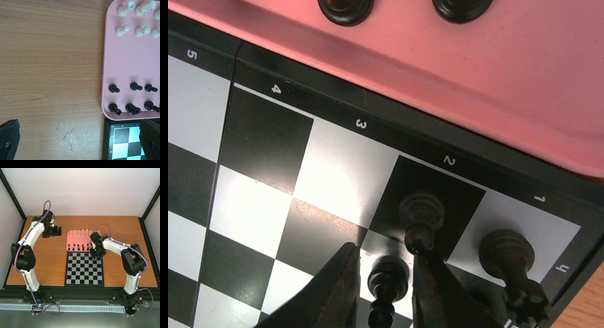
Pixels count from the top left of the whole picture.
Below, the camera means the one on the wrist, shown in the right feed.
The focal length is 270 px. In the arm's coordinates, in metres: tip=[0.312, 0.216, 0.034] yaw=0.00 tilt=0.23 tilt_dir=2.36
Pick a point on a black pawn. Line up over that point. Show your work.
Black pawn: pixel (387, 280)
Going straight down, the gripper lands at: (392, 248)
Error right in the image ≈ 0.000 m
Error up in the image ≈ -0.009 m
Image right, in the arm's axes = (cos(yaw), sin(yaw)) = (cos(0.00), sin(0.00)) = (1.000, 0.000)
Image up, in the arm's axes = (-sin(yaw), cos(yaw)) = (0.000, 1.000)
Move = error right * image right + error up * image up = 0.000 * (1.000, 0.000) + (-0.009) * (0.000, 1.000) = (0.000, -0.009) m
Goal = tip + move = (0.312, 0.216) + (0.000, -0.009) = (0.312, 0.207) m
Distance to move = sqrt(0.000^2 + (-0.009)^2) = 0.009 m
Already lined up (within 0.02 m)? 0.009 < 0.02, so yes
